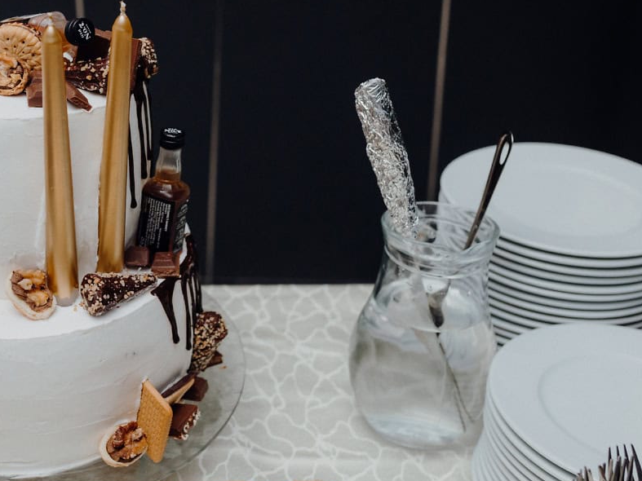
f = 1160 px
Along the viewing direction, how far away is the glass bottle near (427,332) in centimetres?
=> 83.2 cm.
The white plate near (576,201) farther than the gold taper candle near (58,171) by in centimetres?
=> 19.6 cm.
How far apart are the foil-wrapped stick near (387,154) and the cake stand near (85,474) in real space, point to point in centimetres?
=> 31.5 cm.
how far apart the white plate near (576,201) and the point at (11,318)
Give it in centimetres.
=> 48.0 cm.
